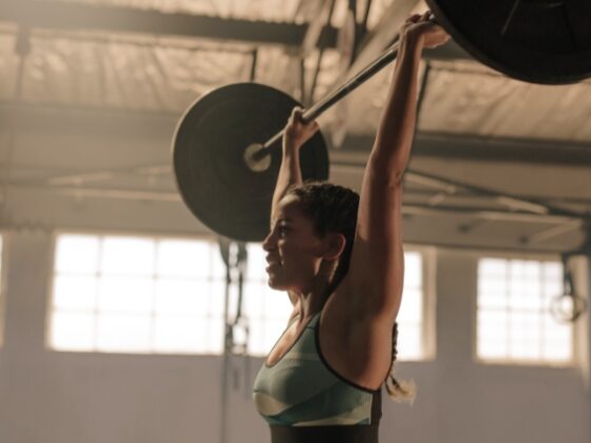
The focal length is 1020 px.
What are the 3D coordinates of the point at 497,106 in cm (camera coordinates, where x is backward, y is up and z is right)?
(-620, 70, 123)

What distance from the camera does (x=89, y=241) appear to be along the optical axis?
22.6 ft

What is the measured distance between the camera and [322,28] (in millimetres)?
4596

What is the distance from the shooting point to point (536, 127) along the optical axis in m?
6.56

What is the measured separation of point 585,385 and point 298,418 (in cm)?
629

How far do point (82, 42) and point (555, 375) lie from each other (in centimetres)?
410

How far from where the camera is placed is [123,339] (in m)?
6.90

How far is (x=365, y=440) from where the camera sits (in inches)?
56.9

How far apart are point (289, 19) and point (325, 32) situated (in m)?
0.45

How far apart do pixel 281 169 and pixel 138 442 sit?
4.93 m

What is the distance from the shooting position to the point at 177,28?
14.7 ft

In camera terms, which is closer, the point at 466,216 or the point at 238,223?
the point at 238,223

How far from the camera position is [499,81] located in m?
5.77

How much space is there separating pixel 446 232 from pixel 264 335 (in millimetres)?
1478

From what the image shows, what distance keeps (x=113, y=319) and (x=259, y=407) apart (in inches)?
218

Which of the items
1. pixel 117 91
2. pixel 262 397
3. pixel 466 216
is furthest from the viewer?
pixel 466 216

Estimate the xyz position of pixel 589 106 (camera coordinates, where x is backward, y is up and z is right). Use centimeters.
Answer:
(-617, 70, 179)

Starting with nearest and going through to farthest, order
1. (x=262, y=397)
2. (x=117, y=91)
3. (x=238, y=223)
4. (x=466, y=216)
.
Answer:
(x=262, y=397), (x=238, y=223), (x=117, y=91), (x=466, y=216)

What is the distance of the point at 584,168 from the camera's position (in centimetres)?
711

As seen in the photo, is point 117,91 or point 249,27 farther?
point 117,91

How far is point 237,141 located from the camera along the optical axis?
243cm

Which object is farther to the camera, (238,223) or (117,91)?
(117,91)

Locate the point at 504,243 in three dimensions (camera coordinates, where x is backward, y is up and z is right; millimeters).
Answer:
(-7358, -156, 1518)
